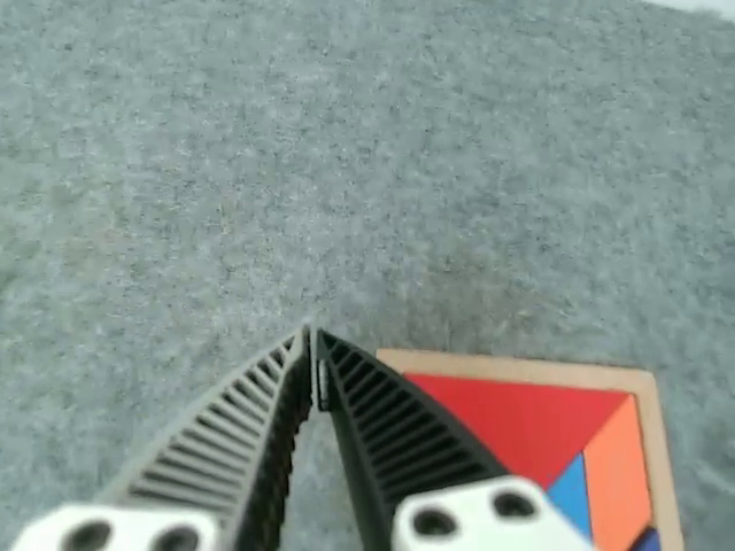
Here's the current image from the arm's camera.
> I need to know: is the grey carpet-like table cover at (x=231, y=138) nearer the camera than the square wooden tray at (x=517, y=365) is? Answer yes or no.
No.
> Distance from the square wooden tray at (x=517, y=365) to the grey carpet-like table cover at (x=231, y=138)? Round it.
17 centimetres.
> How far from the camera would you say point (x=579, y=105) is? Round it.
29 centimetres.
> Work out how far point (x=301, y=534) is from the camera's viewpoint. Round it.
19 centimetres.
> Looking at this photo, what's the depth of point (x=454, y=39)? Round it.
30 centimetres.
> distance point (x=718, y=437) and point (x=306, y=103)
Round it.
25 centimetres.
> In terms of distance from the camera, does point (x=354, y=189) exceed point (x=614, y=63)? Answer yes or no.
No.
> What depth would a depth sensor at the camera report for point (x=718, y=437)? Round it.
22 centimetres.
